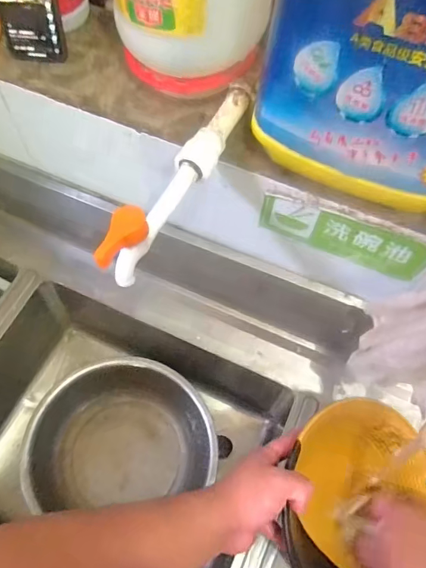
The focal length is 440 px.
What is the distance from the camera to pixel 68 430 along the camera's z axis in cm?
83.9

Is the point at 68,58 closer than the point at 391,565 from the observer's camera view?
No

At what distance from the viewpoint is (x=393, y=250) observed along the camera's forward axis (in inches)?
20.78

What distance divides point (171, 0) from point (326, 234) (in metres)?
0.30

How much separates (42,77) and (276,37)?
344 mm

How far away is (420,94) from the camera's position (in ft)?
1.16

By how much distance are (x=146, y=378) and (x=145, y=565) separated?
57.9 centimetres

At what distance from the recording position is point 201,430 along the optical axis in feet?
2.70

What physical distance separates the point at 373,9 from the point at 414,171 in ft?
0.50

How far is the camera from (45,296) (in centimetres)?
81.9

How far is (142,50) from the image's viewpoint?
1.664ft

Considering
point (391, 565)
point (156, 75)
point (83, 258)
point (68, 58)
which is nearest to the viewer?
point (391, 565)

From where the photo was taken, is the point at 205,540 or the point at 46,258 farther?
the point at 46,258

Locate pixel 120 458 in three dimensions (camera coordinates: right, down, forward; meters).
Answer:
(-0.187, 0.351, 0.847)

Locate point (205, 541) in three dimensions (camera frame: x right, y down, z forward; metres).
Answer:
(-0.008, 0.227, 0.376)

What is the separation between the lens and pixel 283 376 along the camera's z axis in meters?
0.71

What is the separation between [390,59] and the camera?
0.34 meters

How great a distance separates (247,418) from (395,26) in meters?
0.74

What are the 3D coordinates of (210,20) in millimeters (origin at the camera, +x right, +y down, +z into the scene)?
(-5, -258, 445)

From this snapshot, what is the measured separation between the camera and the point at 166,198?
17.99 inches

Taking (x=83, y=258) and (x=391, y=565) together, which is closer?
(x=391, y=565)

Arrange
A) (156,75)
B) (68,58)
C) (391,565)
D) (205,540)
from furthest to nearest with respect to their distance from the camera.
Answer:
(68,58)
(156,75)
(391,565)
(205,540)

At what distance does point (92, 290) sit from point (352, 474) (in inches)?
20.89
